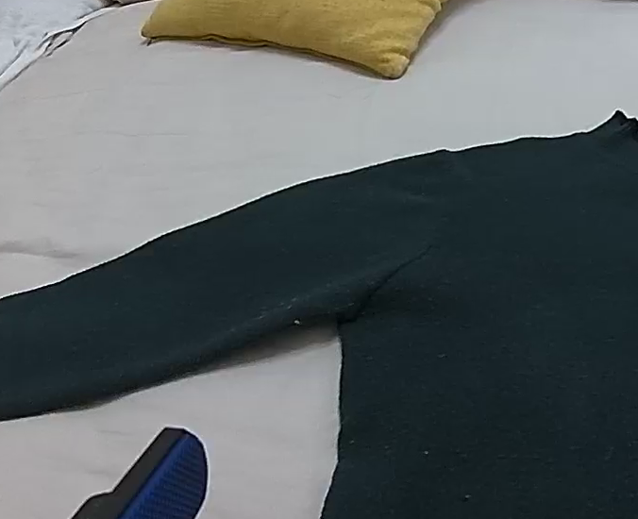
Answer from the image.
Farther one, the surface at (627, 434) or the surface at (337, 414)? The surface at (337, 414)
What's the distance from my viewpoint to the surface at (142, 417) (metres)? 0.293 metres
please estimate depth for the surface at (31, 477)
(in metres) 0.271 metres
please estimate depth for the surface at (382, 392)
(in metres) 0.275 metres
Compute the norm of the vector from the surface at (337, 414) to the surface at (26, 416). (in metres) 0.189 metres
